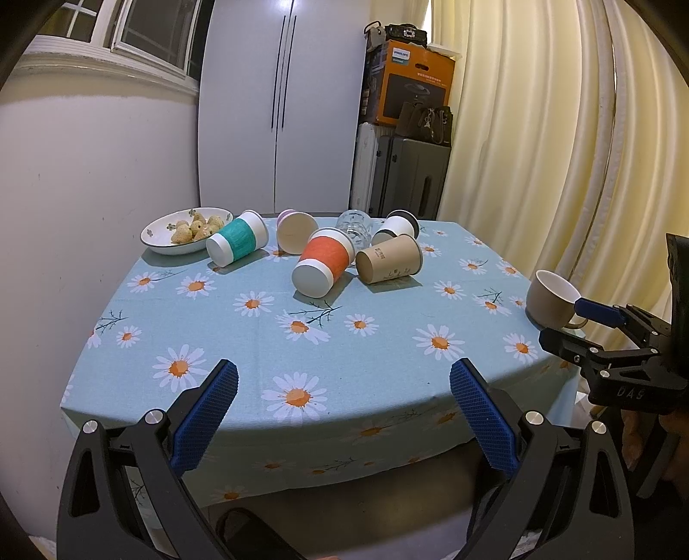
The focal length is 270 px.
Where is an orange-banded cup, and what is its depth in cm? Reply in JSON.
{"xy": [328, 251], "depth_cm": 36.1}
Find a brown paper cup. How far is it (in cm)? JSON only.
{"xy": [398, 257], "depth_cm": 39.3}
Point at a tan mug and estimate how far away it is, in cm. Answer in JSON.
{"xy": [551, 296], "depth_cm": 32.0}
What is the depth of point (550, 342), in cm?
14.8
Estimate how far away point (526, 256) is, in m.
0.962
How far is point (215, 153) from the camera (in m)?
1.352
